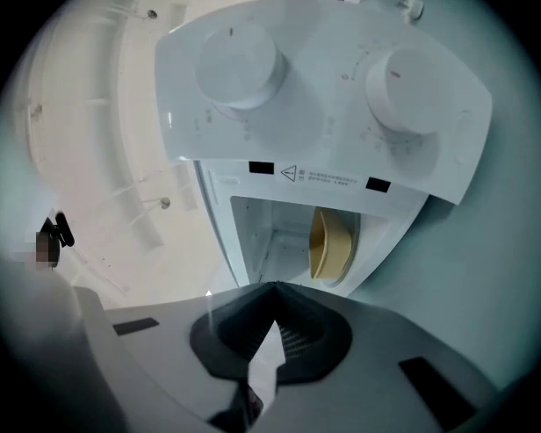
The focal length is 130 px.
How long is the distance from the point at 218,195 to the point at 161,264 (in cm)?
301.3

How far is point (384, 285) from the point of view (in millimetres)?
149

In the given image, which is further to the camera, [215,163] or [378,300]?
[378,300]

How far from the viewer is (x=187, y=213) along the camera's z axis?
10.426 ft

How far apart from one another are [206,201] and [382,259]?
24.1 centimetres

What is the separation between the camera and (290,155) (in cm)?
6.8

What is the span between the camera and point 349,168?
65 millimetres

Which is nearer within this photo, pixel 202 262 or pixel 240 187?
pixel 240 187

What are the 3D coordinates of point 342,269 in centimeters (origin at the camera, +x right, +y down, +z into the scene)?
(12.3, 9.0, 19.9)

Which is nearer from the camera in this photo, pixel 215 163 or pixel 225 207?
pixel 215 163

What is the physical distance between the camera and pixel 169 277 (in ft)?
6.364

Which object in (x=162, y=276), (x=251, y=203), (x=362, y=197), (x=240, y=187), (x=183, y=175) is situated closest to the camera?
(x=362, y=197)

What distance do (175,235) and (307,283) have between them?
334.8cm

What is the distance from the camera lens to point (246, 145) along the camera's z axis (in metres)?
0.070

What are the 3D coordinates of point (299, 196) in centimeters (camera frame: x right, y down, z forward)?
(2.6, -1.9, 12.0)

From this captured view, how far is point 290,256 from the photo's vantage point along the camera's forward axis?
0.422m

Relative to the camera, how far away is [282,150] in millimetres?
68

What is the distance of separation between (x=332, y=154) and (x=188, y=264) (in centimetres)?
284.8

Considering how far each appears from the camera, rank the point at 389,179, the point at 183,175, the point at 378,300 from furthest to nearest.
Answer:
the point at 183,175, the point at 378,300, the point at 389,179

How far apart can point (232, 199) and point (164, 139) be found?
86 millimetres

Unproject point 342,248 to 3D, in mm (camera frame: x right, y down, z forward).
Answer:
(112, 49, 186)

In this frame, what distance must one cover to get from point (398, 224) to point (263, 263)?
345 millimetres

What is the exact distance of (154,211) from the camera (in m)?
2.227
